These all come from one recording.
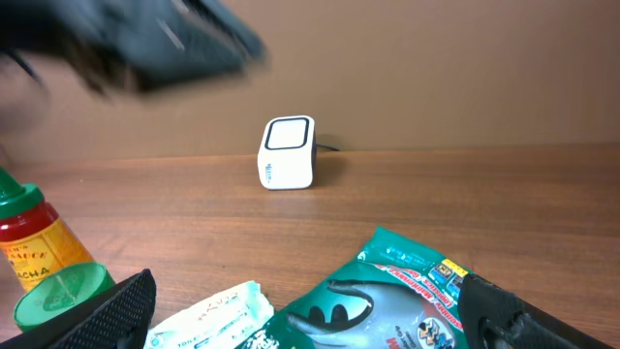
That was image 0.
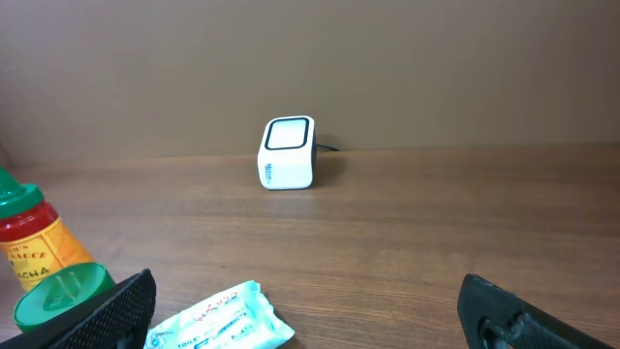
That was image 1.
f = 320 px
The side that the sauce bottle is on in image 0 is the left.
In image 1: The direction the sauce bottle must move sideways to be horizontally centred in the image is right.
